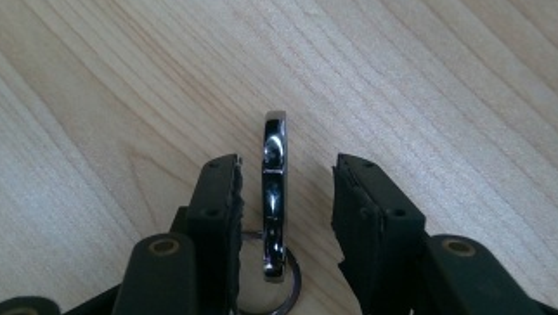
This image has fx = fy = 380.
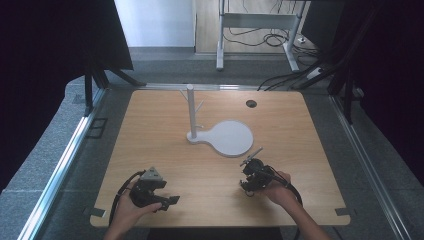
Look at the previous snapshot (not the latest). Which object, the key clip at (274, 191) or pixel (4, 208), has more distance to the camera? pixel (4, 208)
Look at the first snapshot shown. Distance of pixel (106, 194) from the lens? approximately 11.9 cm
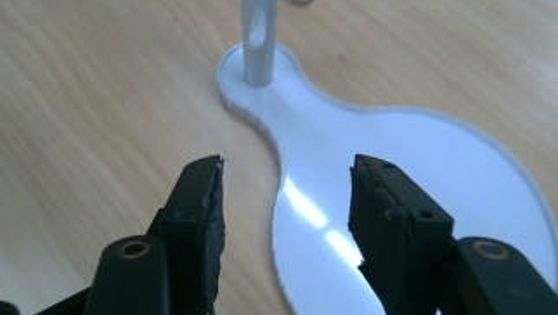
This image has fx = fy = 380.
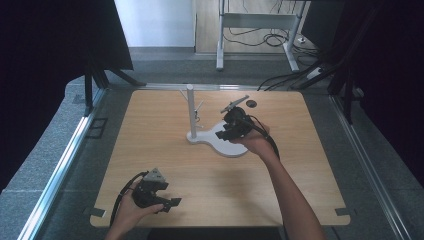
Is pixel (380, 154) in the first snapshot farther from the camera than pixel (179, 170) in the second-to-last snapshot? nope
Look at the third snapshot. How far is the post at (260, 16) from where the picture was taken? approximately 20.1 cm
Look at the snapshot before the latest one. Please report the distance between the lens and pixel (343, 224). approximately 23.0 cm
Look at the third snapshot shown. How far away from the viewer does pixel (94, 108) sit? approximately 26.5 cm
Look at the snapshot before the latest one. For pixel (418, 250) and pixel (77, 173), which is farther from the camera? pixel (77, 173)
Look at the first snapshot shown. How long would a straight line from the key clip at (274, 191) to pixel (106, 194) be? approximately 5.9 cm
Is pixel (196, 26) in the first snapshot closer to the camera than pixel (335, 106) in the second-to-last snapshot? yep
